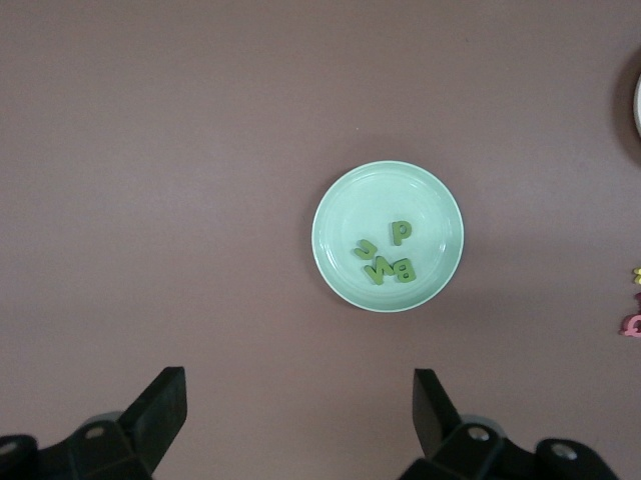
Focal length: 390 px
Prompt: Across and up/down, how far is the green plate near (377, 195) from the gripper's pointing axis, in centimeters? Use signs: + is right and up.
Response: (8.2, 9.6)

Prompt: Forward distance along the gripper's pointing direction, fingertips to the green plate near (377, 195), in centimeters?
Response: 37.3

